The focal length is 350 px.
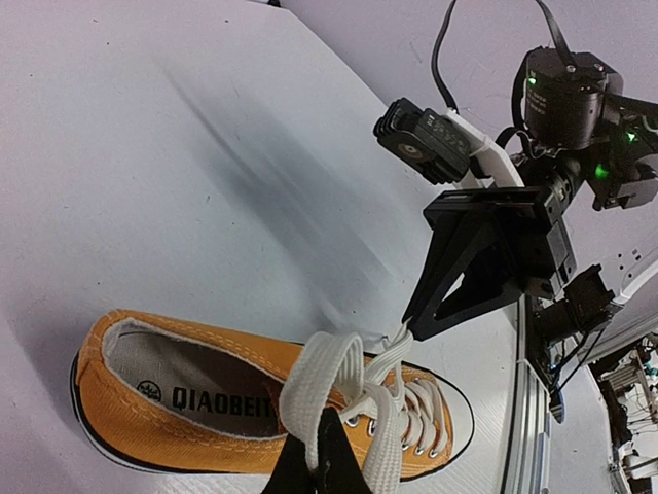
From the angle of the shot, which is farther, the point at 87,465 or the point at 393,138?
the point at 393,138

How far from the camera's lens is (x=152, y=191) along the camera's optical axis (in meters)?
0.202

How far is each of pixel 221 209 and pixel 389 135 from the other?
0.121 m

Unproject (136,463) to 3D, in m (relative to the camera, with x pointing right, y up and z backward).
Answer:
(-0.067, -0.081, -0.098)

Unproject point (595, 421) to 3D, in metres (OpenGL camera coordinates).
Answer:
(0.612, -0.401, -0.537)

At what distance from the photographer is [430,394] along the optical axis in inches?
7.49

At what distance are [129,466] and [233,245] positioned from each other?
14.7 cm

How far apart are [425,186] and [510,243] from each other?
333mm

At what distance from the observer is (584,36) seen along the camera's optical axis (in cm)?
42.3

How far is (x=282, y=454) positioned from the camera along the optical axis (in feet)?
0.223

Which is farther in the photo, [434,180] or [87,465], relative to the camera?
[434,180]

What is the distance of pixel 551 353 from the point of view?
1.481ft

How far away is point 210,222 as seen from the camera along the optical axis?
0.220 m

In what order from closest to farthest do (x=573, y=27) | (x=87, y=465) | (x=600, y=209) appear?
(x=87, y=465)
(x=600, y=209)
(x=573, y=27)

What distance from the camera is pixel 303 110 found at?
39.0cm

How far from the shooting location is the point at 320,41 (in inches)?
24.00

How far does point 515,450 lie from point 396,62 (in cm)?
65.9

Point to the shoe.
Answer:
(185, 412)
